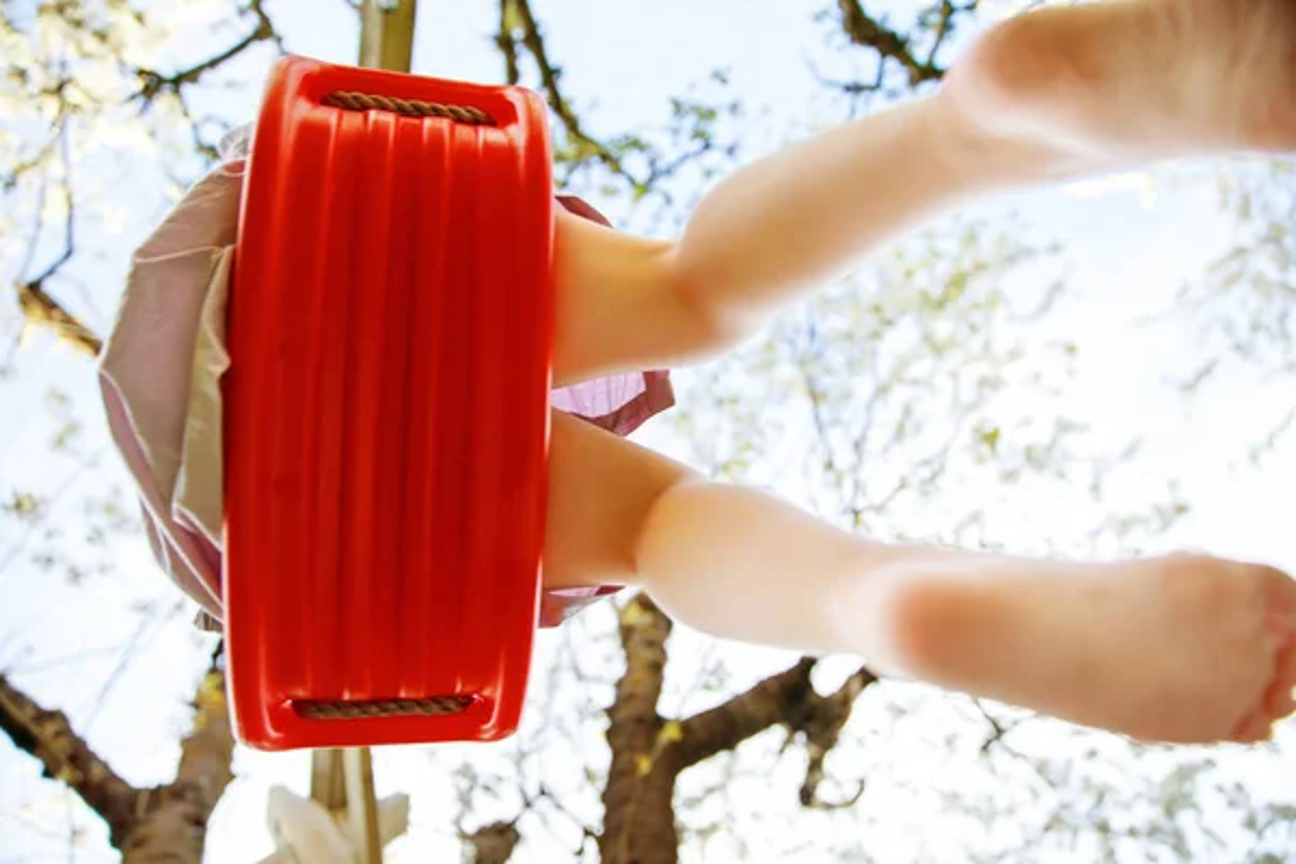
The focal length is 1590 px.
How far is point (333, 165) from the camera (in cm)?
98.7
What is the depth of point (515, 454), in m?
0.982
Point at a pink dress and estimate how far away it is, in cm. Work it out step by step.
Position in the image: (195, 363)
Edges: (104, 359), (666, 407)
Size in pixels = √((666 − 104)² + (407 − 359)²) = 564 px
True size ≈ 35.0 cm
Depth = focal length × true size ÷ size in pixels = 1590 × 35.0 ÷ 564 = 98.7 cm
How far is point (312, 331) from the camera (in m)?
0.953
